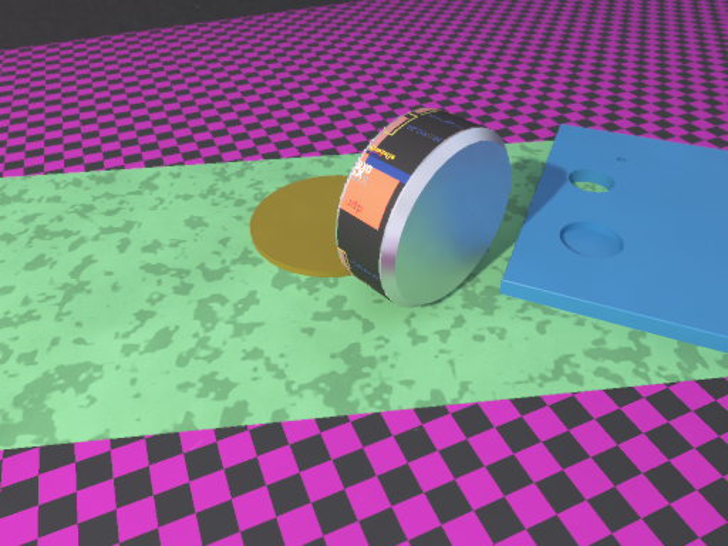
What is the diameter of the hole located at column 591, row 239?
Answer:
about 32 mm
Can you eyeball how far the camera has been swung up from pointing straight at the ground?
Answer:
about 49 degrees
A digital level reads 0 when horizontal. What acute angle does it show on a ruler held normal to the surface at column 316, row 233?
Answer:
about 90 degrees
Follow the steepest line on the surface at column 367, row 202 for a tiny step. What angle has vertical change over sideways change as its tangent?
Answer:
about 60 degrees
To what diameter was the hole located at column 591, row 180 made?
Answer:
about 26 mm
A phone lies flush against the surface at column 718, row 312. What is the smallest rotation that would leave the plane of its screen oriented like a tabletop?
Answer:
about 0 degrees
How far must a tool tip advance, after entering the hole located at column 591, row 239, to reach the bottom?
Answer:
about 5 mm
